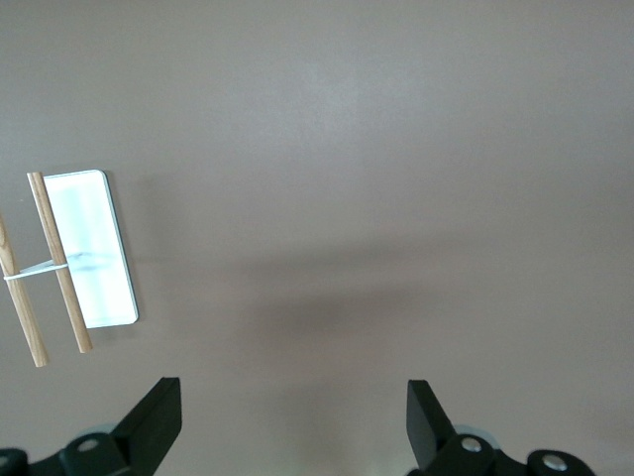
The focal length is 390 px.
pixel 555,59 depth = 51 centimeters
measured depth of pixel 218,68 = 53 centimeters
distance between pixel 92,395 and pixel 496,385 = 67 centimeters
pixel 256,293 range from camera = 60 centimeters
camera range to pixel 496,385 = 61 centimeters
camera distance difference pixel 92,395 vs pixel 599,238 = 9 centimeters
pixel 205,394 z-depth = 64 centimeters
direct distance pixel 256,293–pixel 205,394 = 20 centimeters
